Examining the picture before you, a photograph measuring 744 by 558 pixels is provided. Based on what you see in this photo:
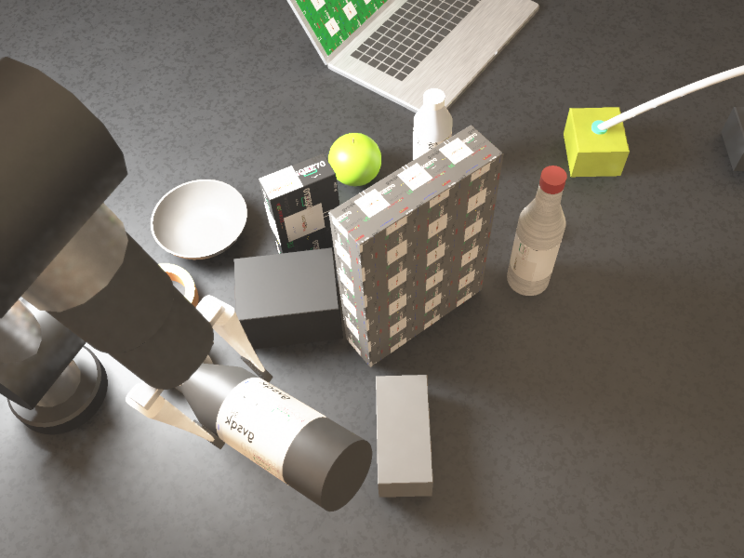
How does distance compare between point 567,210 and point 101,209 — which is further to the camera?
point 567,210

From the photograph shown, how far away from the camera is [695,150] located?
1.23m

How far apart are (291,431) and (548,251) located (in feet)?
1.74

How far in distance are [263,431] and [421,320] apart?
47.7cm

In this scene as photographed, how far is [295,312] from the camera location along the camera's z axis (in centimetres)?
100.6

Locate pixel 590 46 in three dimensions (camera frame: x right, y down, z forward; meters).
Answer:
(0.382, -0.407, 1.364)

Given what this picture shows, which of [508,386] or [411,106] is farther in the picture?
[411,106]

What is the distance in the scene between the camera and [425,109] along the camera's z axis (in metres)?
1.11

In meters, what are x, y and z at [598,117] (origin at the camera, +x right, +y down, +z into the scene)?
(0.348, -0.248, 1.195)

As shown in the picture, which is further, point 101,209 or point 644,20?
point 644,20

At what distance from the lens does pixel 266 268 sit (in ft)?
3.43

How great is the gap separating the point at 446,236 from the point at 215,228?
420mm

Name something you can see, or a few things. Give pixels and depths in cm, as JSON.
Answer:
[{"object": "box", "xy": [301, 205], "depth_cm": 103.9}]

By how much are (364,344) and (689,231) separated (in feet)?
1.72

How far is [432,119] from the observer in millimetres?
1110

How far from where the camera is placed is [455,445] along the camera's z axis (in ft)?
3.26

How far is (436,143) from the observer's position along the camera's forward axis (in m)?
1.14

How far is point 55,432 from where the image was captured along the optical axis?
3.322 ft
